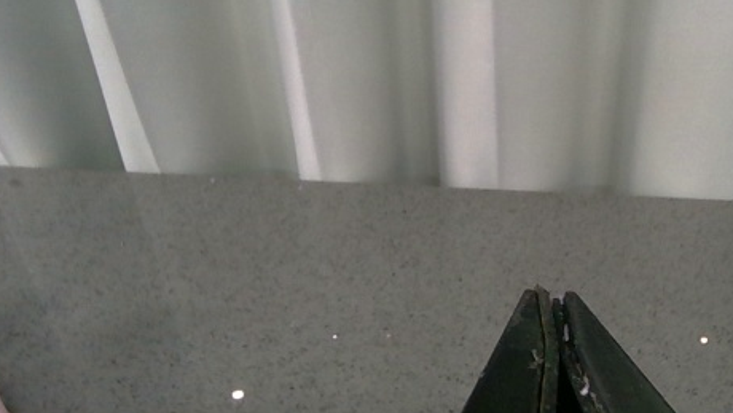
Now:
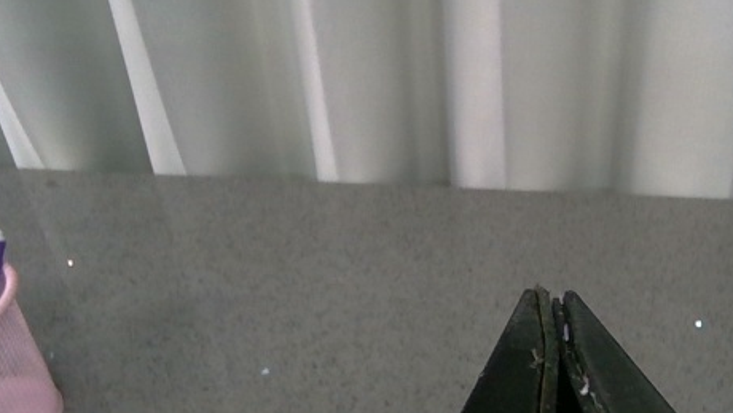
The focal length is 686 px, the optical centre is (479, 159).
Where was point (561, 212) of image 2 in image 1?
[557, 215]
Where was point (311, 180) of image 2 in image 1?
[292, 179]
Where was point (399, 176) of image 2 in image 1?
[385, 174]
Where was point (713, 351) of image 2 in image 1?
[719, 370]
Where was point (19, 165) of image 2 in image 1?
out of view
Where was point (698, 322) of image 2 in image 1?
[703, 338]
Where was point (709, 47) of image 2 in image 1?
[715, 41]
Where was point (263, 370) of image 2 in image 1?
[236, 393]
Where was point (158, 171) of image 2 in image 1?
[130, 168]
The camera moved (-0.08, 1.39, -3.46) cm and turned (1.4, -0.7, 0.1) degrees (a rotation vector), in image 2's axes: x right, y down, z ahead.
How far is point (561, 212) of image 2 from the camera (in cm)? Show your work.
Match in image 1: (557, 215)
Lens distortion: small
Corrected for the turn = (557, 215) rotated by (-1.4, 0.7, -0.1) degrees = (566, 232)
Disparity in y = 232 - 212 = 20 px
Pixels from centre = 232 - 159 = 73 px
Depth = (focal length * move down - pixels from centre * move ahead) / disparity = (686 * 1.39 - 73 * (-3.46)) / 20 = (953.54 - (-252.58)) / 20 = 1206.12 / 20 = 60.3 cm
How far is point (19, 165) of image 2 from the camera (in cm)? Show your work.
Match in image 1: out of view, so can't triangulate
Estimated depth: about 70.0 cm
